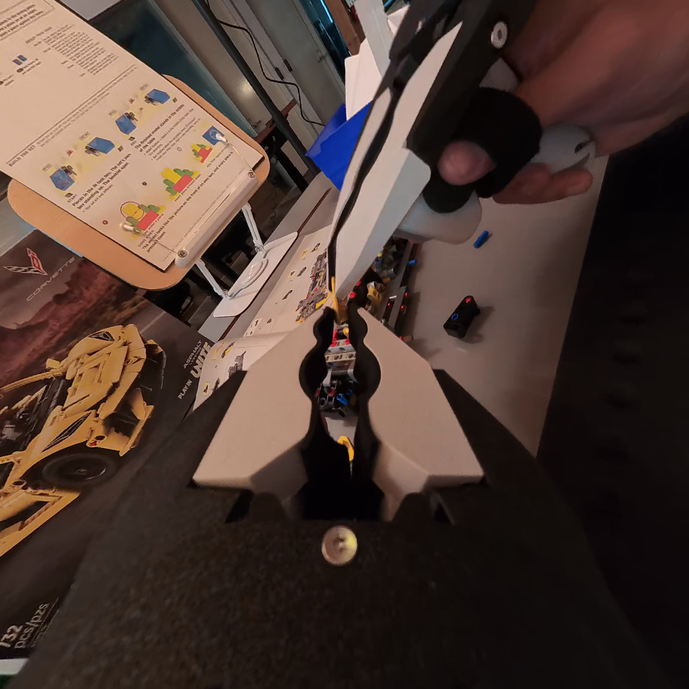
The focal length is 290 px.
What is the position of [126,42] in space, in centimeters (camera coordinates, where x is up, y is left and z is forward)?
(328.6, 237.3, 314.1)

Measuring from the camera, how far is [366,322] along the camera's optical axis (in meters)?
0.121

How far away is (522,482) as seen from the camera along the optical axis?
64 millimetres

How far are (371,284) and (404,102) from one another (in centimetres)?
16.0

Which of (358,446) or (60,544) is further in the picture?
(60,544)

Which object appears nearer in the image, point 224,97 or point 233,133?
point 233,133

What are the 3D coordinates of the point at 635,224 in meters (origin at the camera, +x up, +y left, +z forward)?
(0.066, -0.161, 0.160)

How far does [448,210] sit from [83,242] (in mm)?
518

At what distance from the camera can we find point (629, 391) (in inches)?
4.74

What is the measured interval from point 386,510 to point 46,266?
453 mm

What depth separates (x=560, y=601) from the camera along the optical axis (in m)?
0.044

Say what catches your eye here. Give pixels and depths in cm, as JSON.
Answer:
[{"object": "stand", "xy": [223, 224], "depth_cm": 49.5}]

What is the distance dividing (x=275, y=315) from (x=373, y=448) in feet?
1.243

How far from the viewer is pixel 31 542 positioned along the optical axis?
301 millimetres

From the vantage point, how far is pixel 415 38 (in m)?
0.121

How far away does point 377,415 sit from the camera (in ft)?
0.262

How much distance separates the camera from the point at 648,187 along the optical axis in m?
0.168

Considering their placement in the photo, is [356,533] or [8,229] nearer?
[356,533]
